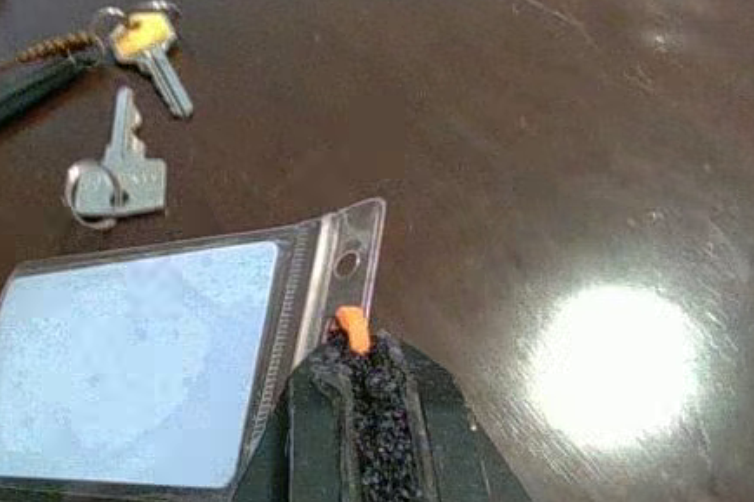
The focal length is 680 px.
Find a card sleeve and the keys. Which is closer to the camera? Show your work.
Card sleeve: pixel (146, 370), depth ≈ 13.9 cm
Keys: pixel (124, 117), depth ≈ 22.7 cm
Depths: 13.9 < 22.7
Closer to the camera: card sleeve
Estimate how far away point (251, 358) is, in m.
0.13
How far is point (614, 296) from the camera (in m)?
0.17
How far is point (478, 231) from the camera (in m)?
0.18
